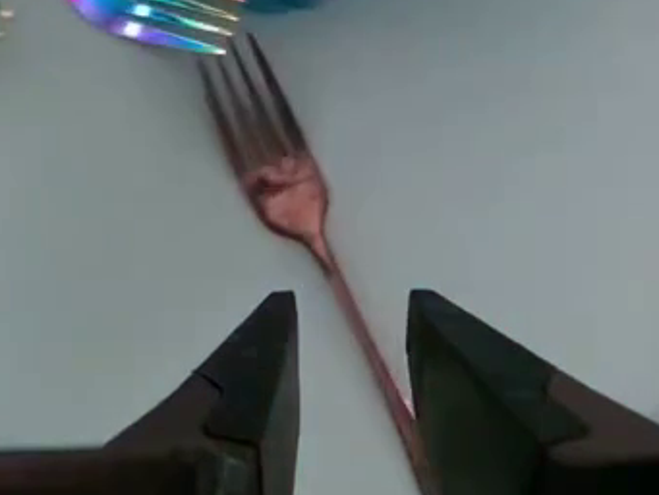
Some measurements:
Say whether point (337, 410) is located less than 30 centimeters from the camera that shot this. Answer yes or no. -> yes
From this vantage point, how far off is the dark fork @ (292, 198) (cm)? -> Roughly 20.7 centimeters from the viewpoint.
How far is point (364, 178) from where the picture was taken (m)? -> 0.220 meters.
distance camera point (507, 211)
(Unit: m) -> 0.239 meters or so.
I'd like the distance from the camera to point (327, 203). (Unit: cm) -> Roughly 21.4 centimeters.
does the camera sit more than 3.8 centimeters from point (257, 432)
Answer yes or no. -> yes
